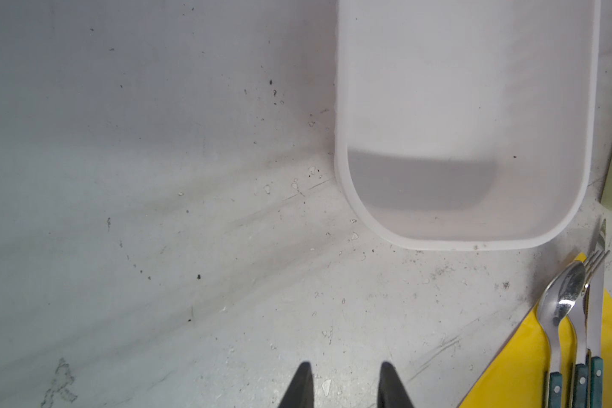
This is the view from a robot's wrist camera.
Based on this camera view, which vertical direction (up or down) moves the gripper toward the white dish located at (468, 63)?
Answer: Up.
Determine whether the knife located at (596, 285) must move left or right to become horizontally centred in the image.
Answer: Left.
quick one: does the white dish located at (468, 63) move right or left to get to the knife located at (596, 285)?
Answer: Right.
